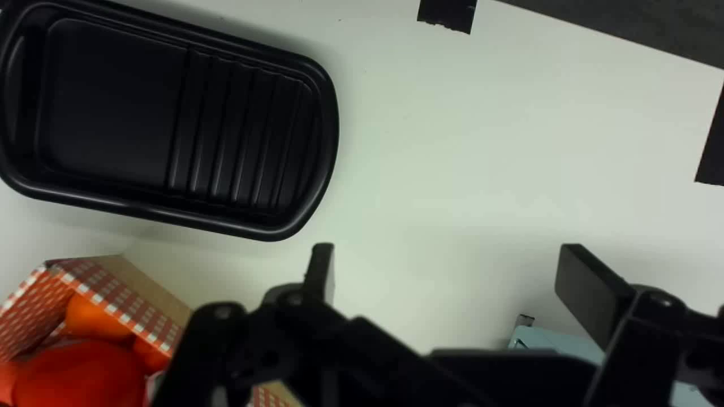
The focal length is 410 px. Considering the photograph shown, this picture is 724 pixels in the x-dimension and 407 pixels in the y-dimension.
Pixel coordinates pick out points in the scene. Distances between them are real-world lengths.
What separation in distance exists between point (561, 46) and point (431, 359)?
37.7cm

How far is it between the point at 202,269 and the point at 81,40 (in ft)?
0.670

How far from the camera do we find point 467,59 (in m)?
0.368

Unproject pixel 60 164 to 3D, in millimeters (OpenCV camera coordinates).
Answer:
(-243, -33, 332)

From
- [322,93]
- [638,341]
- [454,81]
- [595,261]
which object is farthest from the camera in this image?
[454,81]

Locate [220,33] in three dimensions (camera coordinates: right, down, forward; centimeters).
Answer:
(-11.1, -13.3, 32.1)

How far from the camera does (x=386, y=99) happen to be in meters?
0.365

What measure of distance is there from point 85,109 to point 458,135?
0.311 meters

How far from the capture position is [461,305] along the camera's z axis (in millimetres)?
422

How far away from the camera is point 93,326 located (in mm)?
313

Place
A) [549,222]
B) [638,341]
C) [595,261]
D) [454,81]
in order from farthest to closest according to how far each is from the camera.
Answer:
[549,222] > [454,81] > [595,261] > [638,341]

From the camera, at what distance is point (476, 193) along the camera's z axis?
397 mm

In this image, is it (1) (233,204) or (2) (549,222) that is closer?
(1) (233,204)

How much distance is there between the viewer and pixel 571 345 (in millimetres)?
404

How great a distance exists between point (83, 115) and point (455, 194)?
32.0 centimetres

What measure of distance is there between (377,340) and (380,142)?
295mm

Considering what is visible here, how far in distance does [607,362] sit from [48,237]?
40.9 cm

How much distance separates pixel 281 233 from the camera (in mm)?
350

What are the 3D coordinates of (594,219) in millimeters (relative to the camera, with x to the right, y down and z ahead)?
(235, 14, 423)

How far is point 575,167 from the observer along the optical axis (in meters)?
0.407

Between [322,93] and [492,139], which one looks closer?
[322,93]

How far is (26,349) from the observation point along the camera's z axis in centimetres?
34.3

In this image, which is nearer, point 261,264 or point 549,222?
point 261,264
